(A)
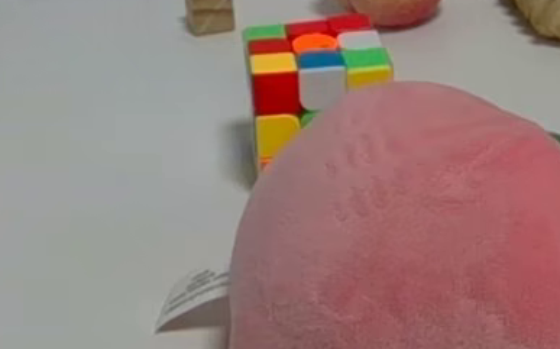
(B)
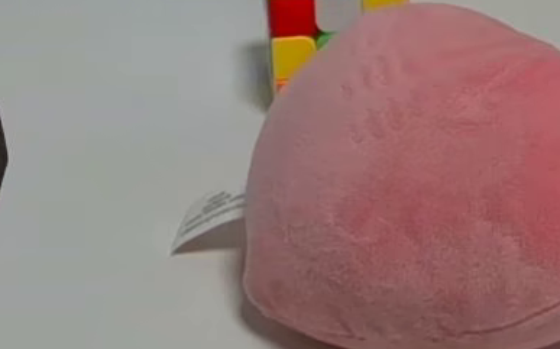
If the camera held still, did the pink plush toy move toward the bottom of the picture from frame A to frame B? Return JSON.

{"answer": "no"}

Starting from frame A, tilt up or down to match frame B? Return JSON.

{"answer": "down"}

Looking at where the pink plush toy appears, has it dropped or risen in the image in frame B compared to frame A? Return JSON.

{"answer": "risen"}

